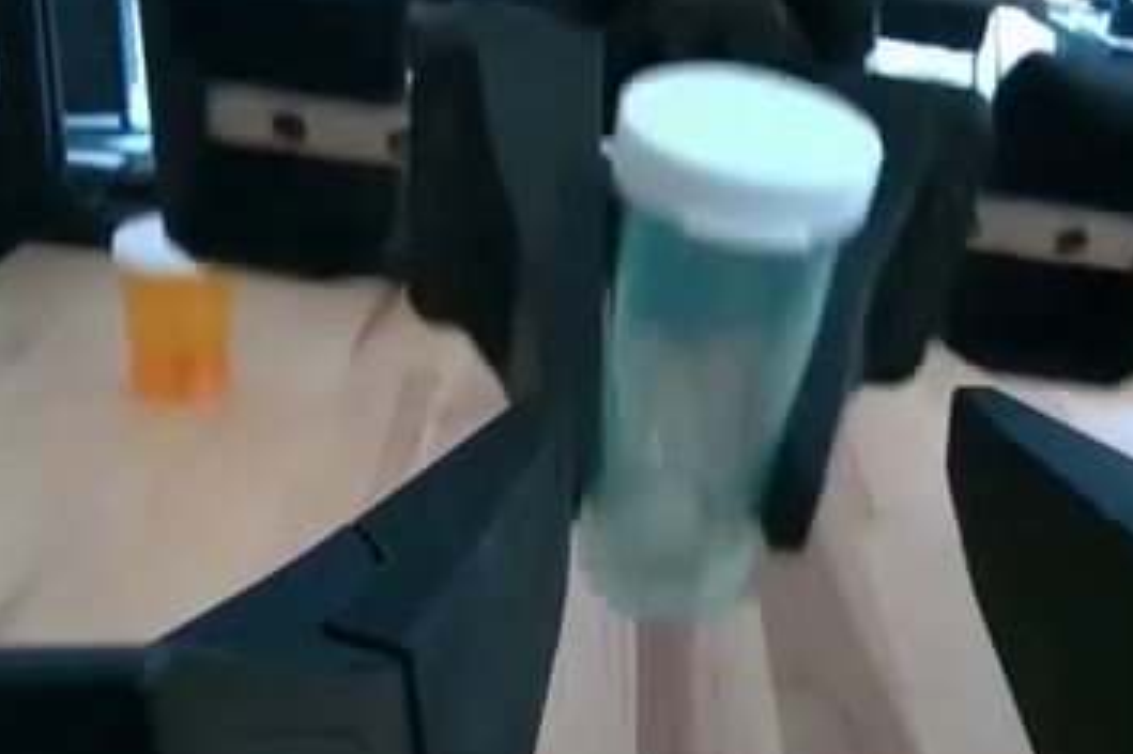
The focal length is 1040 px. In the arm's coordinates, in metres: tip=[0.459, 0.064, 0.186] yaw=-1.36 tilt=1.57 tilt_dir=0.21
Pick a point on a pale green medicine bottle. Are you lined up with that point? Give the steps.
Pale green medicine bottle: at (746, 149)
Going straight down, the gripper lands at: (764, 494)
Gap right in the image ≈ -0.009 m
Gap up in the image ≈ 0.003 m
Image right, in the arm's axes = (cos(yaw), sin(yaw)) = (cos(-1.36), sin(-1.36)) = (0.209, -0.978)
Image up, in the arm's axes = (-sin(yaw), cos(yaw)) = (0.978, 0.209)
Move = gap right × image right + gap up × image up = -0.009 × (0.209, -0.978) + 0.003 × (0.978, 0.209) = (0.001, 0.009) m
Target = tip + move = (0.459, 0.064) + (0.001, 0.009) = (0.460, 0.073) m
Distance to move = √(0.001² + 0.009²) = 0.009 m
Lined up (within 0.02 m)? 0.009 < 0.02, so yes
